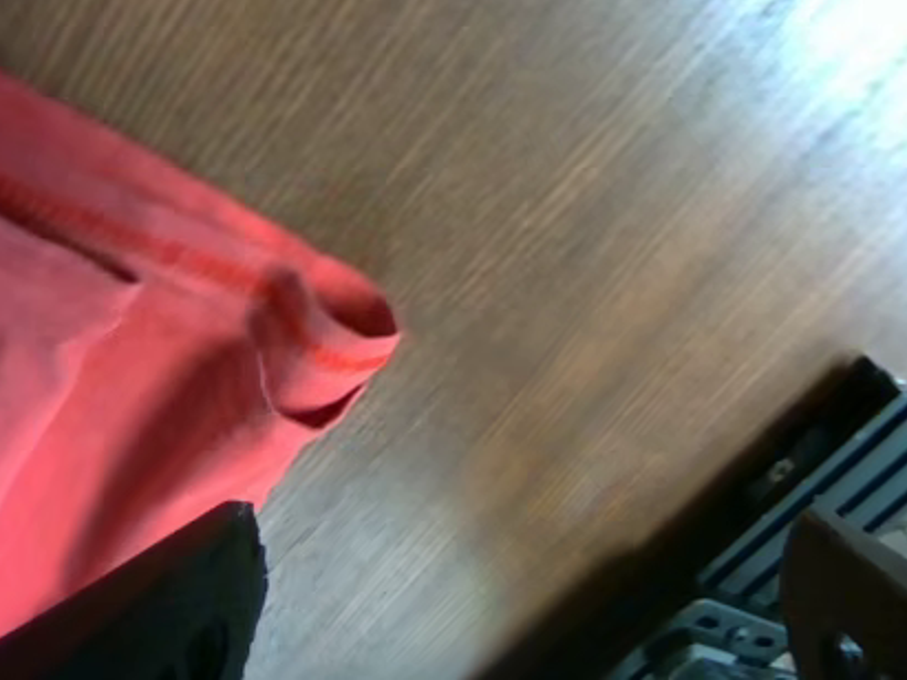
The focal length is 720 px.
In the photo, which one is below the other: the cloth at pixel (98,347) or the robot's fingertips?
the robot's fingertips
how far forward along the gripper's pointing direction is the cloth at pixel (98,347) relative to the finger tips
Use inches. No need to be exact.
3
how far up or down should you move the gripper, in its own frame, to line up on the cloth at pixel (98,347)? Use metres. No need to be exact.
down: 0.02
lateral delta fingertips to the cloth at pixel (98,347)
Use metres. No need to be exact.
left: 0.11
